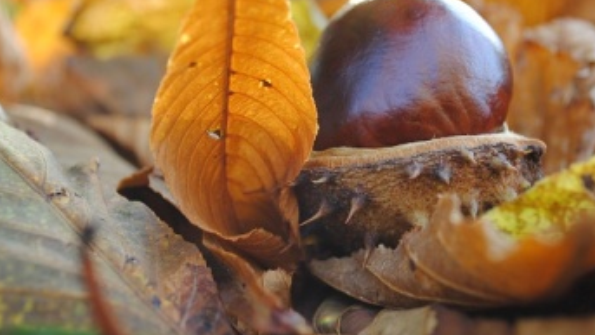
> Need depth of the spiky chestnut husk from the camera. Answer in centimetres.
Roughly 20.6 cm.
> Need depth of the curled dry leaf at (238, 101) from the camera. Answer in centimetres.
Roughly 19.8 cm.
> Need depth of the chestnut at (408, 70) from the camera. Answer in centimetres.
Roughly 20.6 cm.
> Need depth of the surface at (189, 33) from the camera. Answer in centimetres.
Roughly 18.7 cm.
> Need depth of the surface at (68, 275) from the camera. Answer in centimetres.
Roughly 18.2 cm.
